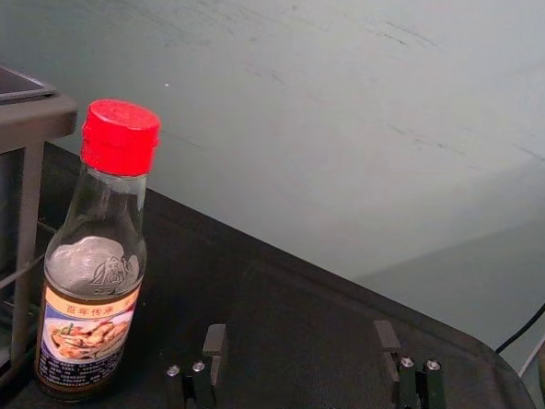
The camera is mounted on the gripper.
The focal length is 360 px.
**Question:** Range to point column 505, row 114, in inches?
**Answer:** 23.2in

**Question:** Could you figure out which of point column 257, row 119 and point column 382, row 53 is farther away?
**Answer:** Point column 257, row 119

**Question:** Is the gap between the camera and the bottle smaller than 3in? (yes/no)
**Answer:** No

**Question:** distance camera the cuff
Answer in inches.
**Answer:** The camera can't see the cuff from here.

